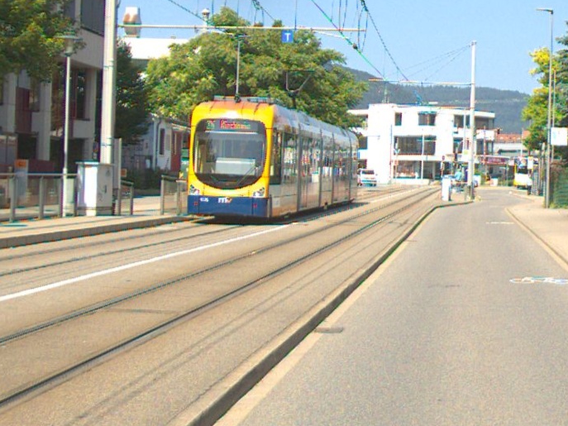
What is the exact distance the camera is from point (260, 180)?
36895 millimetres

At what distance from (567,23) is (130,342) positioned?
62.9m

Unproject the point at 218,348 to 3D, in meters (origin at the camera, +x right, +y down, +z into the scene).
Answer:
(-0.52, 1.04, 11.01)

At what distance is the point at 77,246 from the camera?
24219 mm

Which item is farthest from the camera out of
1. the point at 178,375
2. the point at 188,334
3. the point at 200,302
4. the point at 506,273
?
the point at 506,273

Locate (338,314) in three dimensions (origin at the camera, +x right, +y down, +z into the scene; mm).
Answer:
(618, 1083, 15043)

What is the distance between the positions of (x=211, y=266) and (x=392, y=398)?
1081 cm

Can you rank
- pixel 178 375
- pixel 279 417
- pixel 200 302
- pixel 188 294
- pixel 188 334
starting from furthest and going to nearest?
pixel 188 294
pixel 200 302
pixel 188 334
pixel 178 375
pixel 279 417

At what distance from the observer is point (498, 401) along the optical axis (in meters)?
9.03

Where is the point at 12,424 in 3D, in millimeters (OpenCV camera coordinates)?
(-1454, 1092, 7573)

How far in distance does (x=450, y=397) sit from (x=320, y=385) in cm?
110

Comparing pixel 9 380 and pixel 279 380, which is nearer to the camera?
pixel 9 380

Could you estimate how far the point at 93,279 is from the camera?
682 inches

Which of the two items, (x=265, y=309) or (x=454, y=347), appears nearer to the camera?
(x=454, y=347)

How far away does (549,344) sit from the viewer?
12.1 metres

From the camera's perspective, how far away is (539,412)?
865cm

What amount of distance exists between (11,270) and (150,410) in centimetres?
1087

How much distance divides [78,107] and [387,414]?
73.0 meters

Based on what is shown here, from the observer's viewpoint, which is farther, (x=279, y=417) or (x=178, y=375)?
(x=178, y=375)

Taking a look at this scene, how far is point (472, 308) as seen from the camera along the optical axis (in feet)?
50.8

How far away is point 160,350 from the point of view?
35.2 ft

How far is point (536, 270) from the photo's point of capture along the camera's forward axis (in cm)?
2217

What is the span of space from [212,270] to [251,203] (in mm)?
17587
